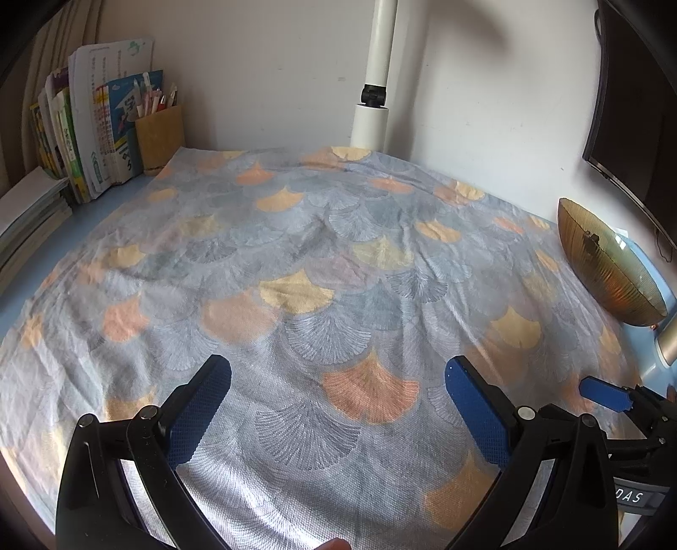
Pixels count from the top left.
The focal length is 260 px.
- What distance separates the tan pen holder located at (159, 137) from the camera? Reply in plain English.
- Close to 33.0 cm.
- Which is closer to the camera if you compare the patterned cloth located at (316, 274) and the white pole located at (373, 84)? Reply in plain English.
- The patterned cloth, by the look of it.
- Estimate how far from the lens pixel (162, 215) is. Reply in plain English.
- The depth is 25.8 cm.
